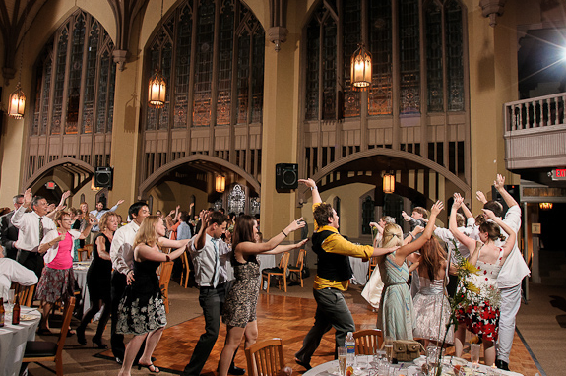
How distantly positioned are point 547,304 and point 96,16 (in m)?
13.9

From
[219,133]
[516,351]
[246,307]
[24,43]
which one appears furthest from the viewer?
[24,43]

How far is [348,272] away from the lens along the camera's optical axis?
13.3ft

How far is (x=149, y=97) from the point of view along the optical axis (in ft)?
32.7

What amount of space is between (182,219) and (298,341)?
6.75 metres

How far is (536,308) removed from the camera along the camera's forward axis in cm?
841

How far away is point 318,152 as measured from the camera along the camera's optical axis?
438 inches

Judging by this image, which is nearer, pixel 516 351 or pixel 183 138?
pixel 516 351

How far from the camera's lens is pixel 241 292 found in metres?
4.12

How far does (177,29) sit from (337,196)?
718cm

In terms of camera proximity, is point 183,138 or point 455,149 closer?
point 455,149

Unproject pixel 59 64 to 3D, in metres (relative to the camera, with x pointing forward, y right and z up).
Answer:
(14.14, -7.25, 4.01)

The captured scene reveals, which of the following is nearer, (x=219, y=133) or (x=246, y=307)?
(x=246, y=307)

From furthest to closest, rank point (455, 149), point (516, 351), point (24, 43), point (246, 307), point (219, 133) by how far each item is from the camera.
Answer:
1. point (24, 43)
2. point (219, 133)
3. point (455, 149)
4. point (516, 351)
5. point (246, 307)

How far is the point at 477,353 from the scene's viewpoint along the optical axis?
2.82 m

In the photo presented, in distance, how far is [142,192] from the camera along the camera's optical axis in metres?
12.6

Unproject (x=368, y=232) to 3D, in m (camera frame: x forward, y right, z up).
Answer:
(14.64, 2.74, -1.43)

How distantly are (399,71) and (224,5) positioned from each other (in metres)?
5.30

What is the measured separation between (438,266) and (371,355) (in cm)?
175

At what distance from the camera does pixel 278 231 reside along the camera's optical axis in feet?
35.8

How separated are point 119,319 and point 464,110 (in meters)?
8.51

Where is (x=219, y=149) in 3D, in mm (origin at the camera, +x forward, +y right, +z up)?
(12077, -1739, 1059)

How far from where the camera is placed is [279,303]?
8.25 meters
